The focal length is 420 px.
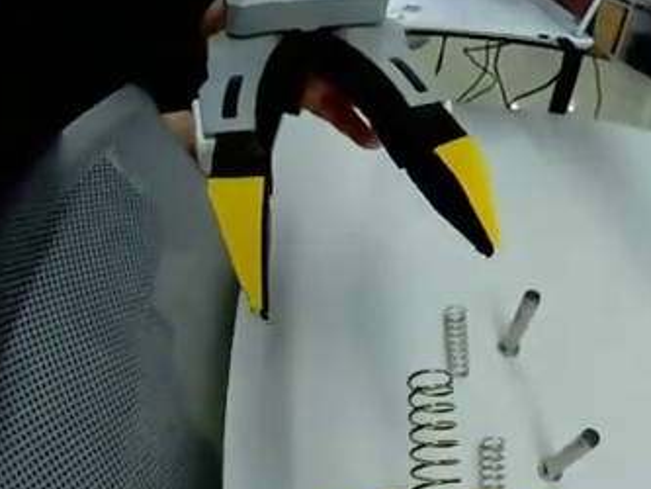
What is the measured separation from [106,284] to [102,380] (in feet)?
0.190

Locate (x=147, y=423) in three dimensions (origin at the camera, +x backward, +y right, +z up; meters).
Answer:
(-0.231, -0.119, -0.105)

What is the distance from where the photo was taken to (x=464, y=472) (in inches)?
8.08

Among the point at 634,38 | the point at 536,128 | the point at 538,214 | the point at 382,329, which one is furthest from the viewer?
the point at 634,38

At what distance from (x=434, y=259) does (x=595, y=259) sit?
15.7 centimetres

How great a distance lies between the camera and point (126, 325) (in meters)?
0.243

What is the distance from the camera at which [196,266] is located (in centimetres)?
32.4

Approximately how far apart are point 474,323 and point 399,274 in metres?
0.072

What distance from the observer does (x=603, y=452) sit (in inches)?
7.76

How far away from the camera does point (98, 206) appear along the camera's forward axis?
24.2 cm

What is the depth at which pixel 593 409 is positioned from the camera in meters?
0.221

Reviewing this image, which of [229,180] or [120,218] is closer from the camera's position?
[229,180]

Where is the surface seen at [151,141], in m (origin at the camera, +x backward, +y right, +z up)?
(-0.291, -0.134, 0.081)

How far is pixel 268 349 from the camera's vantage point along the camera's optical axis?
0.932ft

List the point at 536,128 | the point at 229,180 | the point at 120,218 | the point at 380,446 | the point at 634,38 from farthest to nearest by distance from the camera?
1. the point at 634,38
2. the point at 536,128
3. the point at 120,218
4. the point at 380,446
5. the point at 229,180

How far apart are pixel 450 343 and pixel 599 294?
0.150 metres

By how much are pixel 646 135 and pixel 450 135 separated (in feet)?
2.052

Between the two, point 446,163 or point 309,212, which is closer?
point 446,163

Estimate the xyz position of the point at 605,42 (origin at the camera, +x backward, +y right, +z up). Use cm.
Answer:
(-386.1, 317.7, 272.5)

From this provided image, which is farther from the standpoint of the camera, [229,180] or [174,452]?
[174,452]

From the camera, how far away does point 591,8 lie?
14.12 inches

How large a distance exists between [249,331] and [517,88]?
9.211 feet

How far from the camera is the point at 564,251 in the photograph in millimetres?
335
